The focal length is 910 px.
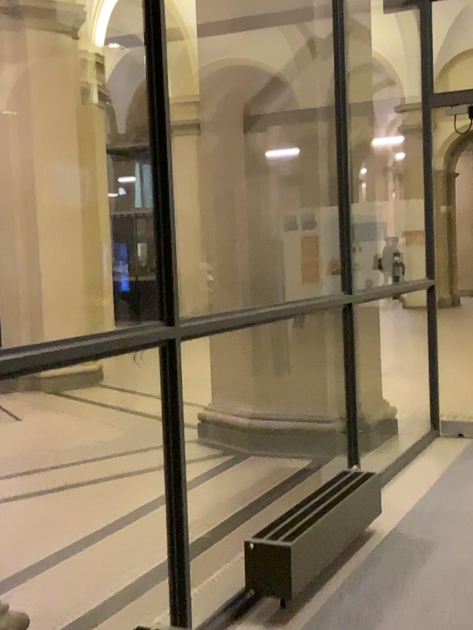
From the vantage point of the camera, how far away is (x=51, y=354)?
2.52m

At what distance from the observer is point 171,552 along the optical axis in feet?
9.83

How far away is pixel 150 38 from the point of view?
9.85ft

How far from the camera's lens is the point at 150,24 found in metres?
3.00

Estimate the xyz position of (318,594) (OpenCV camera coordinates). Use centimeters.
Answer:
(33, 113, 372)

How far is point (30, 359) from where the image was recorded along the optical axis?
8.01 feet

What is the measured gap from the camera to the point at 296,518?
3.86 meters

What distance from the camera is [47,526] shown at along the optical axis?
467 centimetres

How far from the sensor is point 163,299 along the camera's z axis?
3.15 m

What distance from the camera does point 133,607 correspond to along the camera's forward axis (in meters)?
3.64
